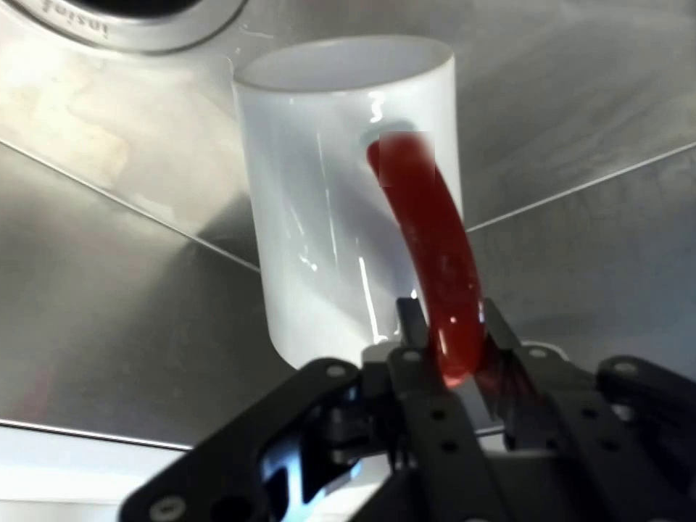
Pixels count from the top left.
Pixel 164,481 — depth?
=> I'd say 8.8 centimeters.
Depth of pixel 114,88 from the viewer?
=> About 26.9 centimeters.
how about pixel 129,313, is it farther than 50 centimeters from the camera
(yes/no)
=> no
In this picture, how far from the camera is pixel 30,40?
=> Estimated at 24.3 centimeters.
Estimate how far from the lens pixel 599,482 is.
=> Looks like 7.8 centimeters.
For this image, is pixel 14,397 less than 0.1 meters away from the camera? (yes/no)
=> no
